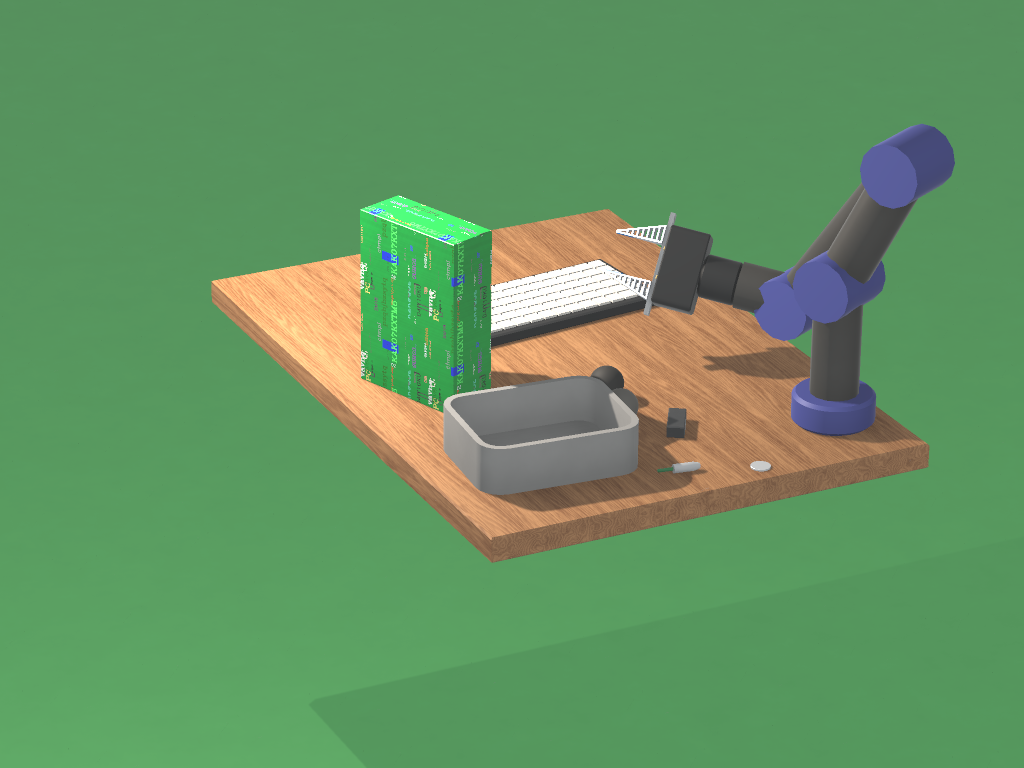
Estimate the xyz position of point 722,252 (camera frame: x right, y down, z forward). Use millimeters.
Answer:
(350, -218, 6782)

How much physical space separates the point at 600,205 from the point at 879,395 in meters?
0.87

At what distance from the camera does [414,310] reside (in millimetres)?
4561

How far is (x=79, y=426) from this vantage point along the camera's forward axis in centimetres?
614.3

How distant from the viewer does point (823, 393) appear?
4535 millimetres

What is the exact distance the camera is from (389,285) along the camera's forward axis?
457.8 cm

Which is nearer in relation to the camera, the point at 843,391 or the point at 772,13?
the point at 843,391

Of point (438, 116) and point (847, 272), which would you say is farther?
point (438, 116)

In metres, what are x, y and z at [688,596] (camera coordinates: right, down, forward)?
(0.245, 0.295, 5.661)

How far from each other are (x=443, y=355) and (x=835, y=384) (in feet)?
1.43

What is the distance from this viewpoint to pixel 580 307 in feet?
15.78

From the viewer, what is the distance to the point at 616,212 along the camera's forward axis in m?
6.94

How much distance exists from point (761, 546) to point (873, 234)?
4.703 ft

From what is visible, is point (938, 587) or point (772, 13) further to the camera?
point (772, 13)

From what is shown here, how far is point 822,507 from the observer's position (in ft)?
19.42

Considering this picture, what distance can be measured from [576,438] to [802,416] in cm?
29.2

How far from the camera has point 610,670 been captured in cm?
546.5

